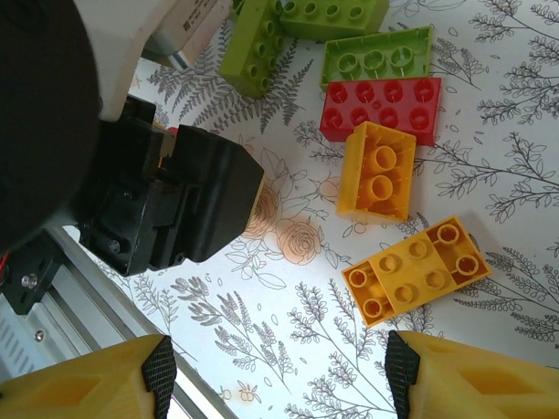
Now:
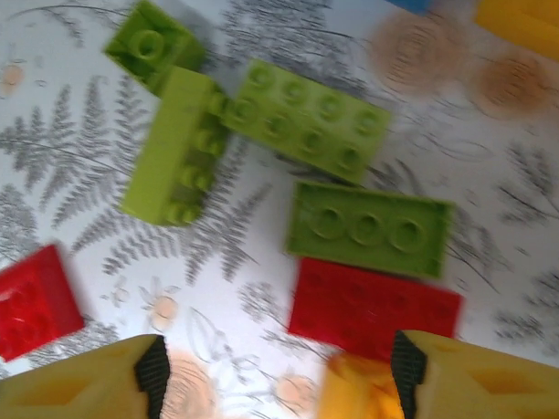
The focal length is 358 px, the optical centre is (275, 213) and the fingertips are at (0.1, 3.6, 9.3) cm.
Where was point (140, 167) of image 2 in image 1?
[230, 47]
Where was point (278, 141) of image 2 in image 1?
[312, 18]
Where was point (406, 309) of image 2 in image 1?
[400, 95]
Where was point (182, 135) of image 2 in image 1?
[255, 24]
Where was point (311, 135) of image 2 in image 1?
[332, 9]
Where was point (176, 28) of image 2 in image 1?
out of view
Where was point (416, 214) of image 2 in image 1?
[408, 42]
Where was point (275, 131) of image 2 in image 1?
[310, 12]
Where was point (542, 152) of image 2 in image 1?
out of view
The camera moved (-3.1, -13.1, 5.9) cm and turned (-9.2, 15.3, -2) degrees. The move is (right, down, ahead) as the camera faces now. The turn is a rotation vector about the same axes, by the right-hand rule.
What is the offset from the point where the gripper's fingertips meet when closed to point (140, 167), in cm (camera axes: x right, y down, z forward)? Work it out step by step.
Same point in image 1: (230, 47)
Lens distortion: small
Corrected for the turn = (230, 47) rotated by (9.2, -15.3, 2) degrees = (125, -50)
Shift in y = -50 − 167 = -217 px
Pixels from centre = -50 − 213 = -263 px
Depth = (focal length × move down − pixels from centre × move ahead) ÷ shift = (358 × (-13.1) − (-263) × 5.9) ÷ (-217) = (-4689.8 − (-1551.7)) ÷ (-217) = -3138.1 ÷ (-217) = 14.5 cm
Right of the camera = (x − centre x) × depth ÷ focal length = (140 − 275) × 14.5 ÷ 358 = -5.5 cm
Down from the camera = (y − centre y) × depth ÷ focal length = (167 − 213) × 14.5 ÷ 358 = -1.9 cm
From the fingertips = (right, down, depth) − fingertips = (-5.5, -1.9, 14.5) − (0.1, 3.6, 9.3) = (-5.6, -5.5, 5.2) cm
Between the fingers? no
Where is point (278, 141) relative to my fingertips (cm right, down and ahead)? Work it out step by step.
Same point in image 1: (312, 18)
Lens distortion: small
Corrected for the turn = (312, 18) rotated by (9.2, -15.3, 2) degrees = (223, -66)
Shift in y = -66 − 141 = -207 px
Pixels from centre = -66 − 213 = -279 px
Depth = (focal length × move down − pixels from centre × move ahead) ÷ shift = (358 × (-13.1) − (-279) × 5.9) ÷ (-207) = (-4689.8 − (-1646.1)) ÷ (-207) = -3043.7 ÷ (-207) = 14.7 cm
Right of the camera = (x − centre x) × depth ÷ focal length = (278 − 275) × 14.7 ÷ 358 = 0.1 cm
Down from the camera = (y − centre y) × depth ÷ focal length = (141 − 213) × 14.7 ÷ 358 = -3.0 cm
From the fingertips = (right, down, depth) − fingertips = (0.1, -3.0, 14.7) − (0.1, 3.6, 9.3) = (0.0, -6.6, 5.4) cm
Between the fingers? no
